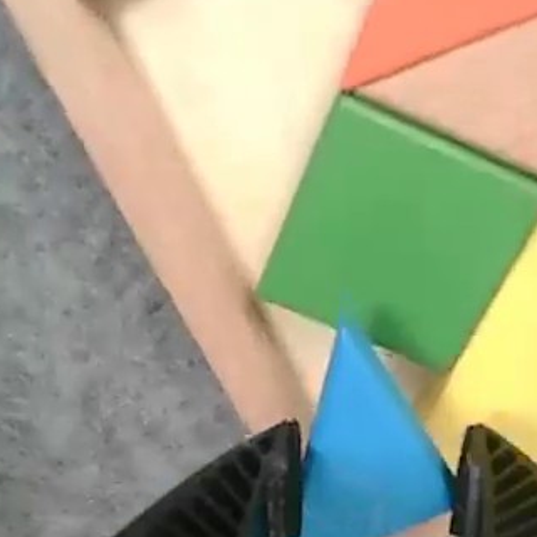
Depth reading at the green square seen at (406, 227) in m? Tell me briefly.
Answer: The camera sees the green square seen at (406, 227) at a depth of 0.116 m.
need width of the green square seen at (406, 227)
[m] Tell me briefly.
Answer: The real width of the green square seen at (406, 227) is roughly 0.034 m.
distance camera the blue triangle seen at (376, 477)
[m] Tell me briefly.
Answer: Looking through the camera, the blue triangle seen at (376, 477) is about 0.119 m away.
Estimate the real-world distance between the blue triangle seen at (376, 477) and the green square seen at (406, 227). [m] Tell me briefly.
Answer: The blue triangle seen at (376, 477) and the green square seen at (406, 227) are 0.039 m apart.
